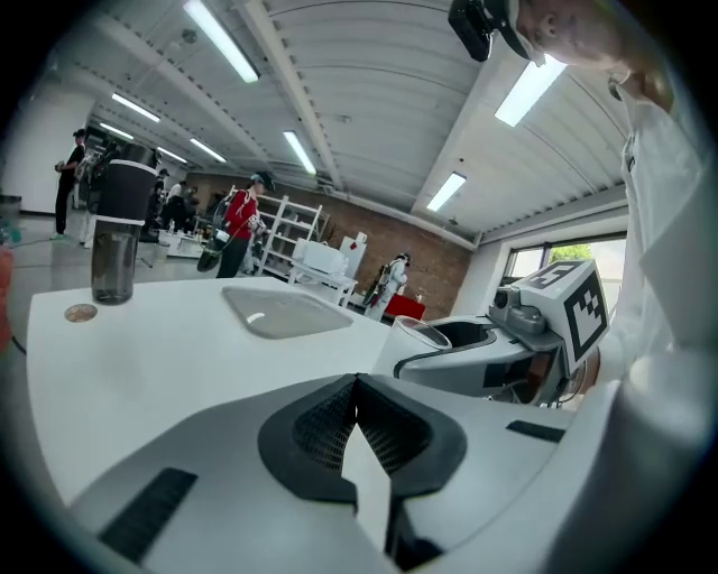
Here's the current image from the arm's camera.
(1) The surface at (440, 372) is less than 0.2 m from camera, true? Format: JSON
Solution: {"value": true}
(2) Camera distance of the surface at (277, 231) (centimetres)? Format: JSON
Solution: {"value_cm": 423.4}
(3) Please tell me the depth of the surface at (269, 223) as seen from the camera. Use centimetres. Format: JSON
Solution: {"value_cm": 421.3}
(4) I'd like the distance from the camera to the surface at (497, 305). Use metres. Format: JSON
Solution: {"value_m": 0.144}
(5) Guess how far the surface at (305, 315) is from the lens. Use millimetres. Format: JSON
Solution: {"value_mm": 491}
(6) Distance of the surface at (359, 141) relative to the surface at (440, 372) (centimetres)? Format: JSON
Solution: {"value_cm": 330.9}
